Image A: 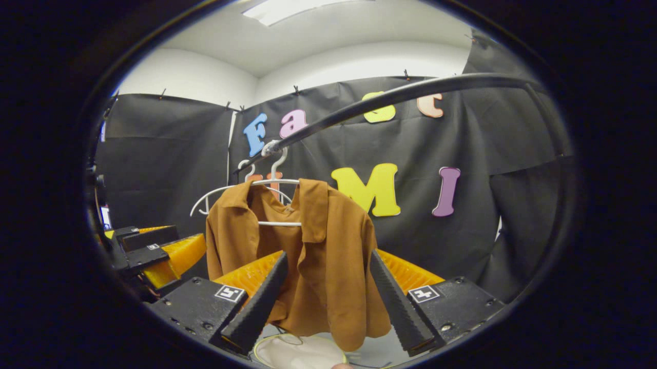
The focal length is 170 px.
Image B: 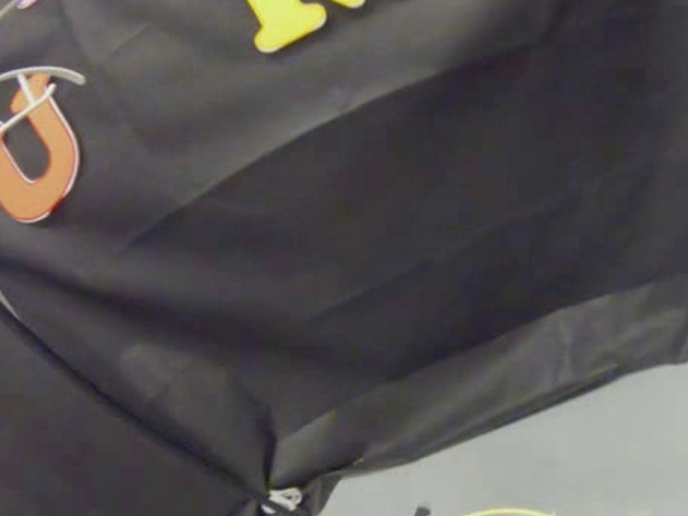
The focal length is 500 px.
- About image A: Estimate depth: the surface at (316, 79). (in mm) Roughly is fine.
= 1283
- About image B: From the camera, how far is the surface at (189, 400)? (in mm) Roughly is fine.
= 1332
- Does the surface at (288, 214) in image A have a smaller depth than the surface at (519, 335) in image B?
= Yes.
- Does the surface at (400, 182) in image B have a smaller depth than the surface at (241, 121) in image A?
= Yes.
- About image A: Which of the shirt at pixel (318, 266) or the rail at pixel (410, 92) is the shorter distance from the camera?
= rail
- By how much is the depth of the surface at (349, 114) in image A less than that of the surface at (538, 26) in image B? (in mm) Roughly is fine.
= 453
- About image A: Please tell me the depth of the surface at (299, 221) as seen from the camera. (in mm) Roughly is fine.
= 353
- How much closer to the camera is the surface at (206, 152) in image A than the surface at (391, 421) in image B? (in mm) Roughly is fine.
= 542
